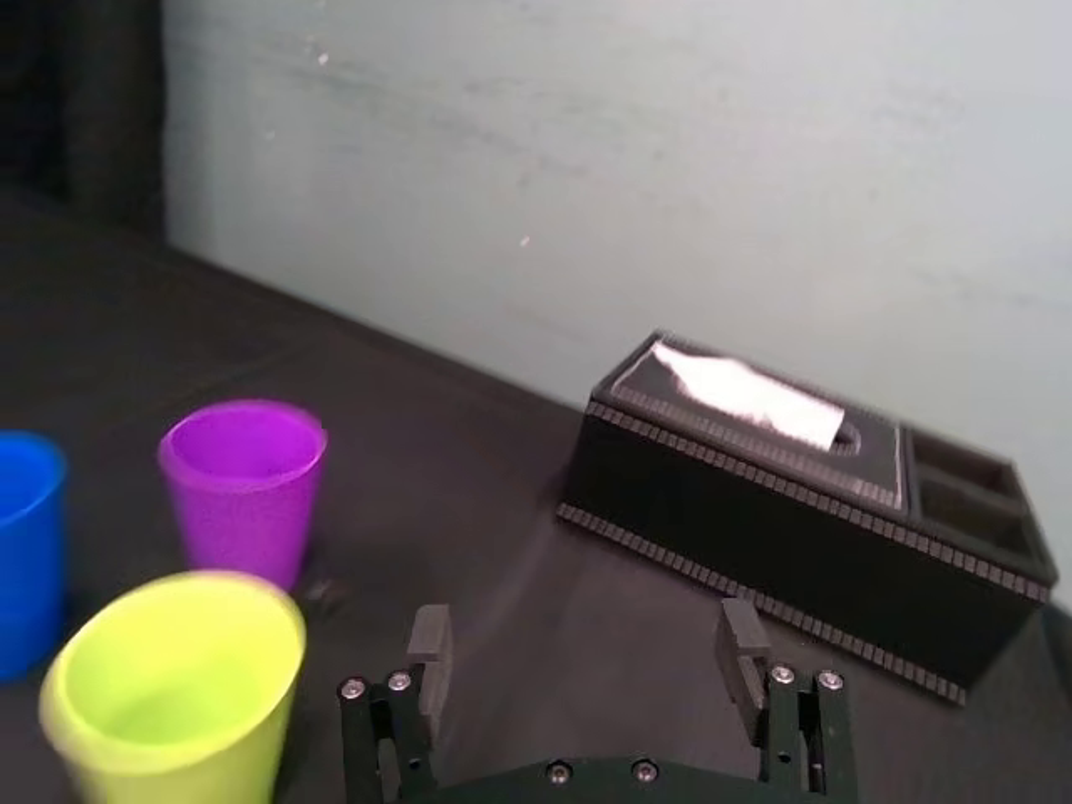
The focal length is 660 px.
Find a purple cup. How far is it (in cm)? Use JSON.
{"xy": [240, 461], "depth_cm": 32.0}
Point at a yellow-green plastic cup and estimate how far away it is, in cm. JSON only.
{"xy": [164, 699], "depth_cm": 21.9}
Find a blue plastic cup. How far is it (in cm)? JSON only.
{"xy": [30, 461], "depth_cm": 25.5}
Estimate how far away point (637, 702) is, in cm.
30.9
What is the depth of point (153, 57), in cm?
76.6
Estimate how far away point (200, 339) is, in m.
0.516
